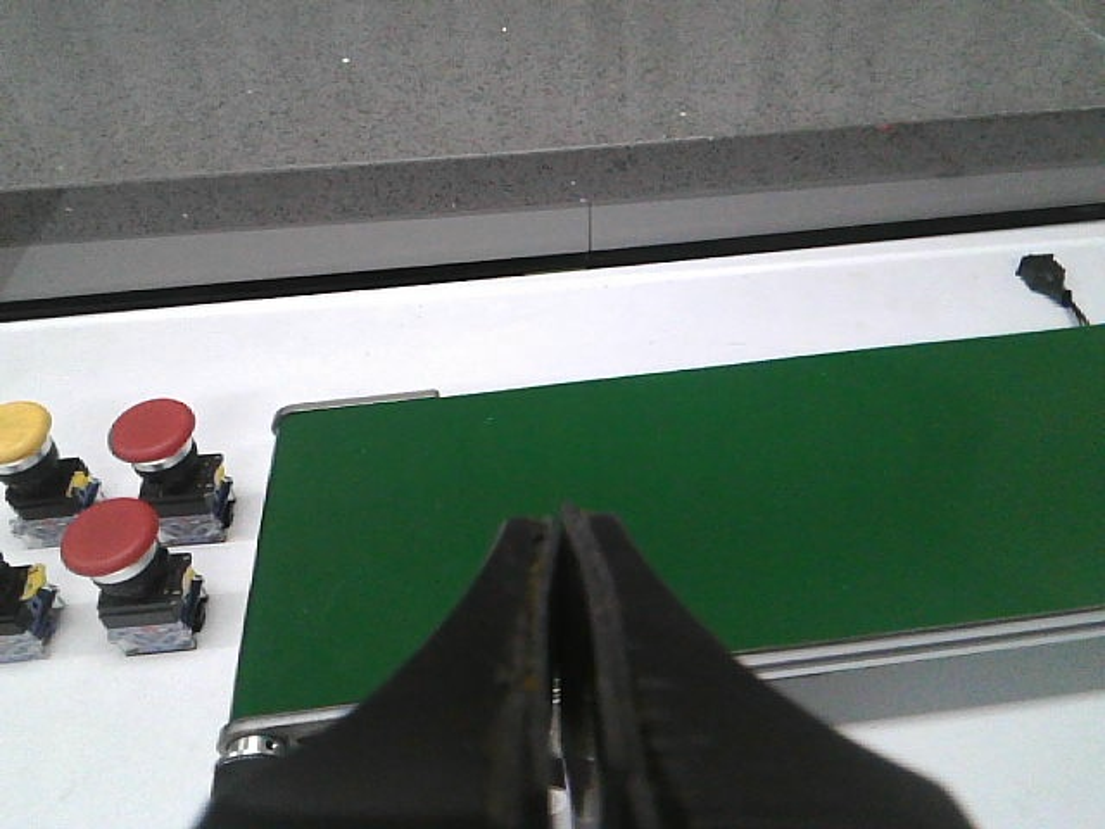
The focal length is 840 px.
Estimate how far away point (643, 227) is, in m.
0.581
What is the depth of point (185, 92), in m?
0.597
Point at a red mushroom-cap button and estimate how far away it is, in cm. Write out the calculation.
Position in the image: (151, 430)
Edge pixels: (111, 430), (192, 430)
Apparent size = 192 - 111 = 81 px
Actual size: about 3.7 cm
Distance = focal length * actual size / apparent size = 840 * 3.7 / 81 = 38.4 cm
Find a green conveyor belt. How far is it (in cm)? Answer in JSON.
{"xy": [860, 493], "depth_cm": 35.9}
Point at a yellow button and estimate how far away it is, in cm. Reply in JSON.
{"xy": [25, 422], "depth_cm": 39.9}
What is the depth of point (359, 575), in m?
0.339
